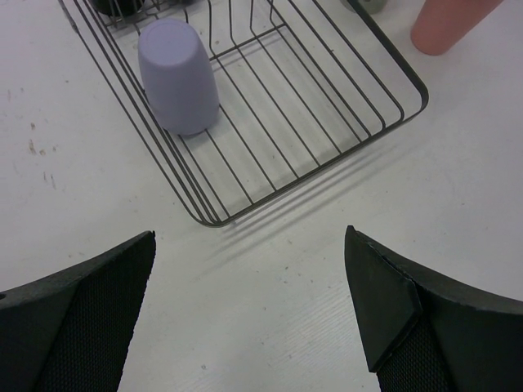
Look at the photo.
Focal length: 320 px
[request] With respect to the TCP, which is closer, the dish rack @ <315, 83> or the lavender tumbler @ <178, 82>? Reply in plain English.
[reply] The lavender tumbler is nearer.
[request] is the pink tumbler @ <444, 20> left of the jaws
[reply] no
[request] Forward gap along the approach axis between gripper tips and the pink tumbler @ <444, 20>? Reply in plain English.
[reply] 34.5 centimeters along the approach axis.
